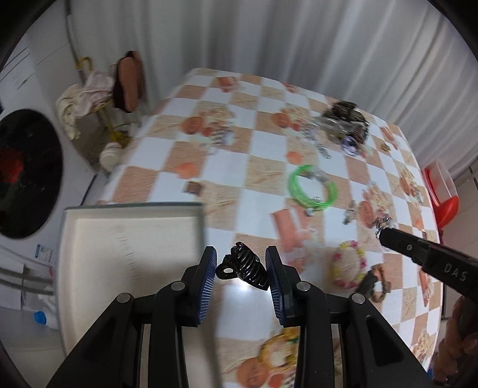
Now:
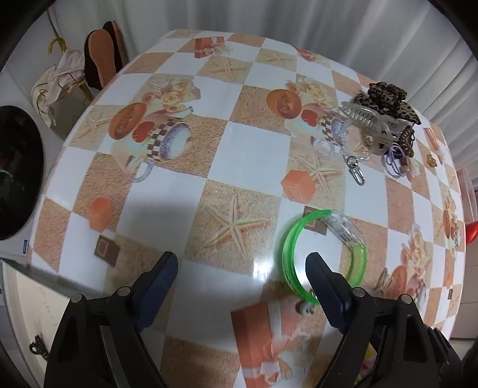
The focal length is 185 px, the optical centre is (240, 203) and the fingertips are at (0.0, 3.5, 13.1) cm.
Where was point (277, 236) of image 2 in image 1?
[287, 178]
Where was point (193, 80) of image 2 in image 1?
[227, 107]
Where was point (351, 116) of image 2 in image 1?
[319, 124]
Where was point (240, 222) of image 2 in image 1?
[267, 172]
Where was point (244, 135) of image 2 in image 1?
[262, 136]
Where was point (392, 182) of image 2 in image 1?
[349, 158]
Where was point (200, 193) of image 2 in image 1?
[246, 160]
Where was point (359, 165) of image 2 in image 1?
[326, 149]
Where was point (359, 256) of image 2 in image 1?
[331, 189]
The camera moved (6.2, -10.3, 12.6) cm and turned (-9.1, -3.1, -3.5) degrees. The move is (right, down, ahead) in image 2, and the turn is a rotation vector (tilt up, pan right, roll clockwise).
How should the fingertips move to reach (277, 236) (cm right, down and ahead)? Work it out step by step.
Match in image 1: (287, 178)
Lens distortion: small
Corrected for the turn = (287, 178) rotated by (9.1, 3.1, 3.5) degrees = (302, 150)
Shift in y = 150 − 236 = -86 px
Pixels from centre = 150 − 203 = -53 px
Depth = (focal length × move down − pixels from centre × move ahead) ÷ shift = (185 × (-10.3) − (-53) × 12.6) ÷ (-86) = (-1905.5 − (-667.8)) ÷ (-86) = -1237.7 ÷ (-86) = 14.4 cm
Right of the camera = (x − centre x) × depth ÷ focal length = (277 − 240) × 14.4 ÷ 185 = 2.9 cm
Down from the camera = (y − centre y) × depth ÷ focal length = (236 − 203) × 14.4 ÷ 185 = 2.6 cm
From the fingertips = (right, down, depth) − fingertips = (2.9, 2.6, 14.4) − (0.0, 3.5, 13.1) = (2.9, -0.9, 1.3) cm
Between the fingers? maybe
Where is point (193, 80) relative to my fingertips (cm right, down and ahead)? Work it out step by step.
Match in image 1: (227, 107)
Lens distortion: too large to triangulate
Depth by eye ≈ 18.4 cm
Right of the camera ≈ -5.8 cm
Down from the camera ≈ -15.1 cm
From the fingertips = (right, down, depth) − fingertips = (-5.8, -15.1, 18.4) − (0.0, 3.5, 13.1) = (-5.8, -18.6, 5.3) cm
Between the fingers? no
